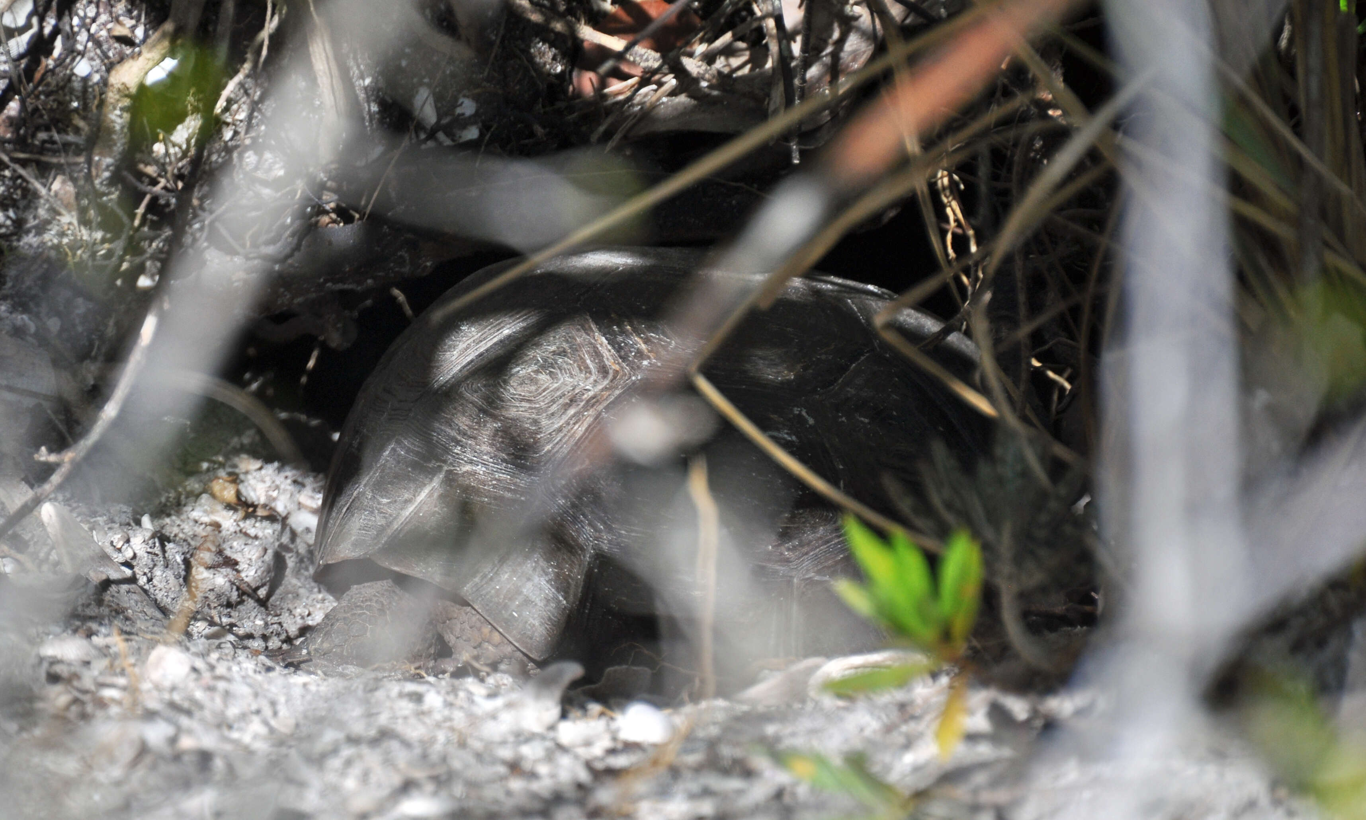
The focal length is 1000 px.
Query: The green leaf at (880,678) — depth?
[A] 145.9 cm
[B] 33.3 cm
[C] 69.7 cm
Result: [B]
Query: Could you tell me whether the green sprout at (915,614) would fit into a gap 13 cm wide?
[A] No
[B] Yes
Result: [B]
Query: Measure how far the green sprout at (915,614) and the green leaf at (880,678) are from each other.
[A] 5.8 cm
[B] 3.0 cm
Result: [B]
